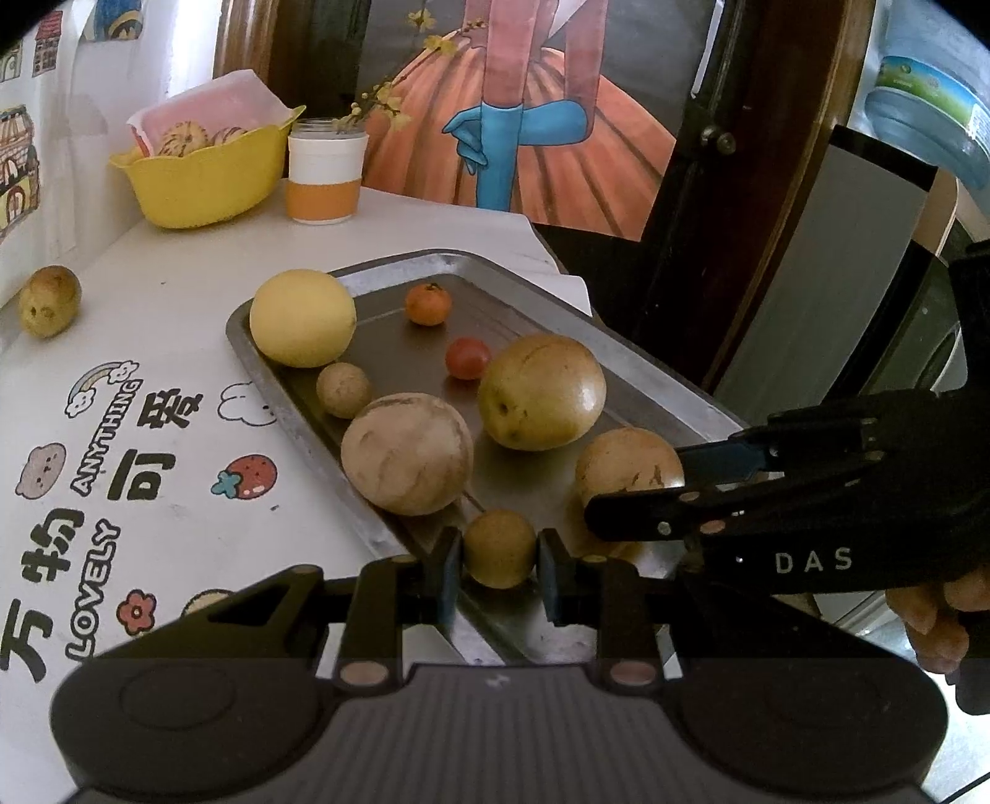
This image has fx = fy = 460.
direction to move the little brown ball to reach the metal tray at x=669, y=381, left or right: right
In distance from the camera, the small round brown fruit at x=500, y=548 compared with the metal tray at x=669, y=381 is closer.
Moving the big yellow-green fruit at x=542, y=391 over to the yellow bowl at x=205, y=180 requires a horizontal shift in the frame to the left.
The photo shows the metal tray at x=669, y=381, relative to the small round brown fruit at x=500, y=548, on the right.
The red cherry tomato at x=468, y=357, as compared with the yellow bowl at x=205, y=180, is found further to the right in the image.
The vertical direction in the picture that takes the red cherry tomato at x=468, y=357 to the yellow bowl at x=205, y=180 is up.
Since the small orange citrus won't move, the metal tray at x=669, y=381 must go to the left in the image to meet it.
